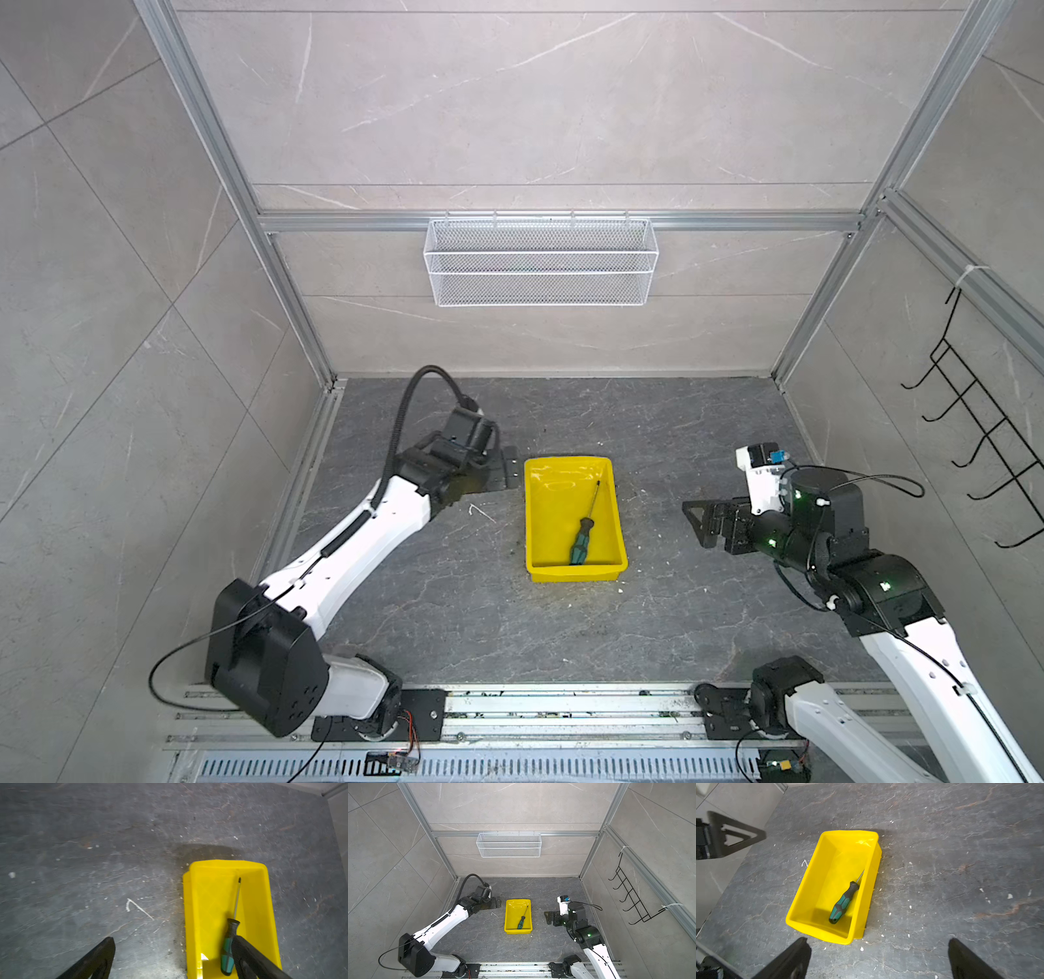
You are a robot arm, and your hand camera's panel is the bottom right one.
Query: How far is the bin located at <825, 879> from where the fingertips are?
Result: It measures 373 mm.
